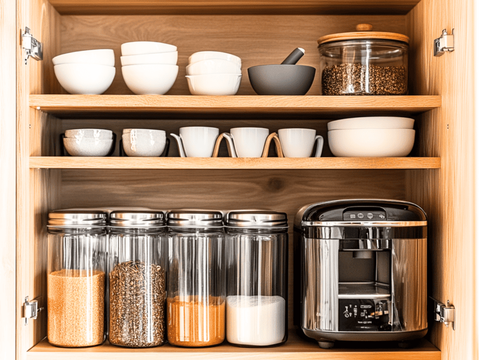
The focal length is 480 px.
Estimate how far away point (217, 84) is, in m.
1.222
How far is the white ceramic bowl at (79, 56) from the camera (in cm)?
122.9
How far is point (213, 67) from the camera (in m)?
1.222
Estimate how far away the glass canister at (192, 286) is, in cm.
121.9
